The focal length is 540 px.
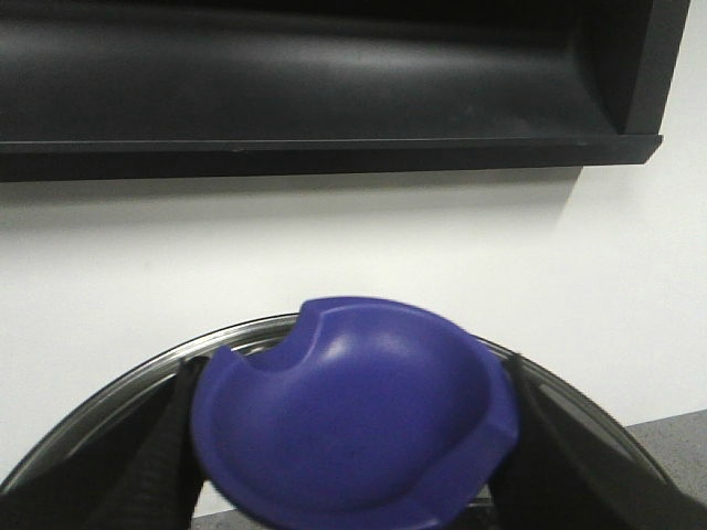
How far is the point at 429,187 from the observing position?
44.6 cm

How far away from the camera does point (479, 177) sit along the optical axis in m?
0.46

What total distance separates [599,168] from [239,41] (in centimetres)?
33.5

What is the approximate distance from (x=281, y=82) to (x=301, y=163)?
5.7cm

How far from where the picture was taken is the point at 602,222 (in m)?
0.51

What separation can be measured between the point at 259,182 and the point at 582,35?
0.902 ft

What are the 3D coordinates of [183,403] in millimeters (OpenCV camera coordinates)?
(-29, 27, 92)

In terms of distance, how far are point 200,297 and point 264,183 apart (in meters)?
0.10

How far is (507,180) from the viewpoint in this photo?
0.47 metres

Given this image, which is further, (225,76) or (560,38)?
(560,38)

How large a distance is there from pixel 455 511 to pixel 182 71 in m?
0.31

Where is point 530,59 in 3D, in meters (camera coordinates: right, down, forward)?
(0.135, -0.141, 0.419)

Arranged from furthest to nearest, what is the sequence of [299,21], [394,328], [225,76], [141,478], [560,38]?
[560,38], [299,21], [225,76], [394,328], [141,478]

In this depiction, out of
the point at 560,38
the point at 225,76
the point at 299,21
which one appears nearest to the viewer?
the point at 225,76

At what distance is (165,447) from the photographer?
82mm

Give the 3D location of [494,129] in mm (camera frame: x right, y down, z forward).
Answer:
(101, -81, 392)

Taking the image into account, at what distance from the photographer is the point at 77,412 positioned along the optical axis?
0.544ft

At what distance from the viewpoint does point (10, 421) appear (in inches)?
15.43

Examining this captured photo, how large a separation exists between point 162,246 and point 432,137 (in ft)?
0.67

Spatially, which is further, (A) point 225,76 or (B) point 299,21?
(B) point 299,21

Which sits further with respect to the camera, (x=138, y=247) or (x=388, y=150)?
(x=138, y=247)

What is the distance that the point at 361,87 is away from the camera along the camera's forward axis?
1.208 ft

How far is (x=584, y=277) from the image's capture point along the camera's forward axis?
524 millimetres
